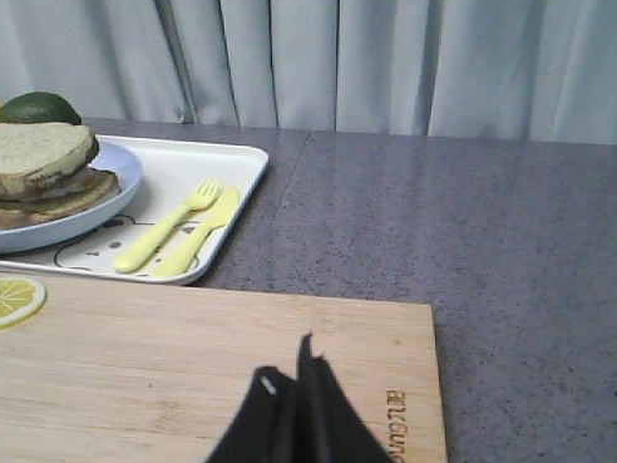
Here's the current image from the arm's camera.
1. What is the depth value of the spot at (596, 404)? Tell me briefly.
The spot at (596, 404) sits about 360 millimeters away.
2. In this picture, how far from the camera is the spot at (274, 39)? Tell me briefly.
It's roughly 719 millimeters from the lens.
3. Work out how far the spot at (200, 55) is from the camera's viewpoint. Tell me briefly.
The camera is 729 millimeters from the spot at (200, 55).
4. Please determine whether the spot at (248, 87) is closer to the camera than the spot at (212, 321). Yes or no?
No.
